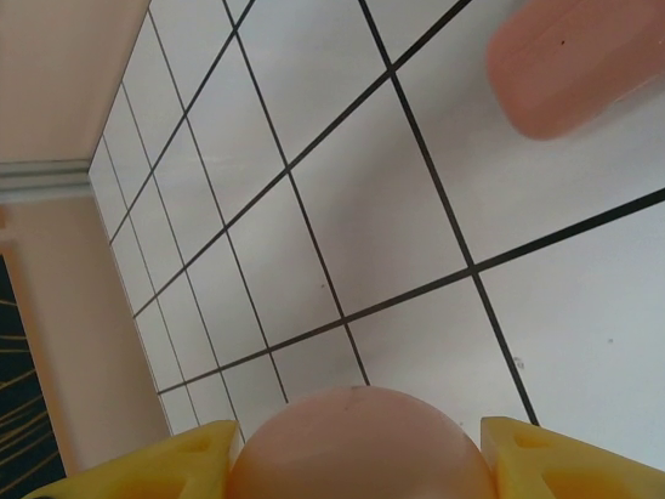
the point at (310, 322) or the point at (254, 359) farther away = the point at (254, 359)
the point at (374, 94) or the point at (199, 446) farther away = the point at (374, 94)
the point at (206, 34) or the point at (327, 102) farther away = the point at (206, 34)
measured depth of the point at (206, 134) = 0.373 m
